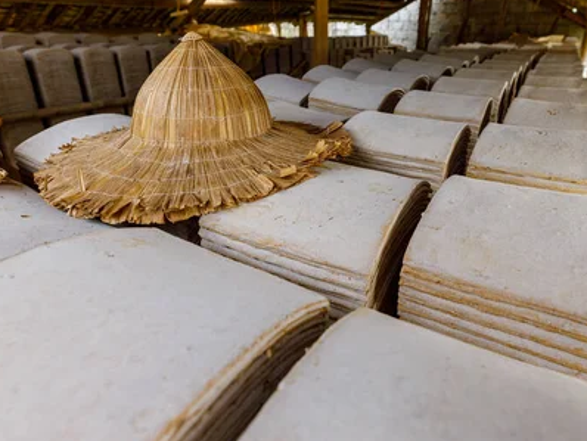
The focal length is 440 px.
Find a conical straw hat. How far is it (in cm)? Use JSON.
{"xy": [186, 148], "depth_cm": 62.9}
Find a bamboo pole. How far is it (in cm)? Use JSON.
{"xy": [425, 5], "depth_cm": 315.3}
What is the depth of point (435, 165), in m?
0.69
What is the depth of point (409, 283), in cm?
48.5
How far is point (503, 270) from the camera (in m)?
0.46
